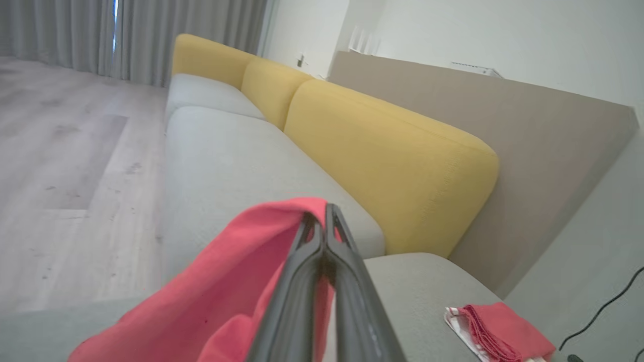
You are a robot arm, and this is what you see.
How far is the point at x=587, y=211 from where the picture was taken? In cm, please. 81.8
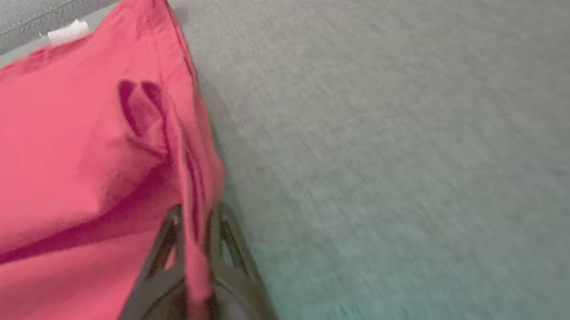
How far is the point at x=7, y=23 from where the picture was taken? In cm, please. 40.8
